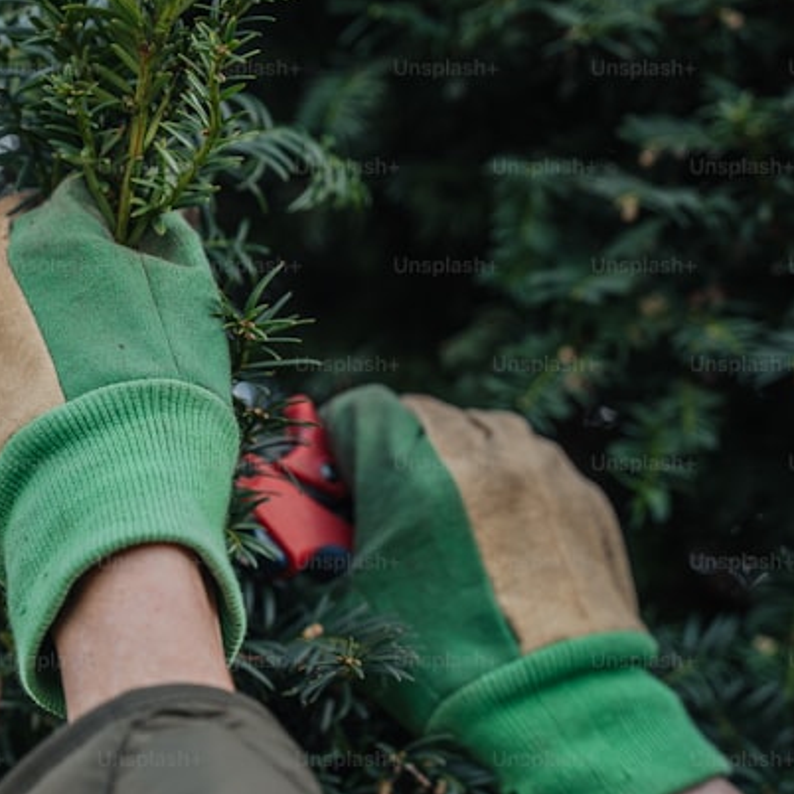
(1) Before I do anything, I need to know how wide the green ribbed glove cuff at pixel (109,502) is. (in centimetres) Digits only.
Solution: 9
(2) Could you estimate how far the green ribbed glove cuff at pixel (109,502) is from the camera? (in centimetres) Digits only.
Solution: 53
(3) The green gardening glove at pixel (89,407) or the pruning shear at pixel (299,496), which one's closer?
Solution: green gardening glove
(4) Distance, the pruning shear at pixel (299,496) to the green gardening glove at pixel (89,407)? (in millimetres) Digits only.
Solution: 178
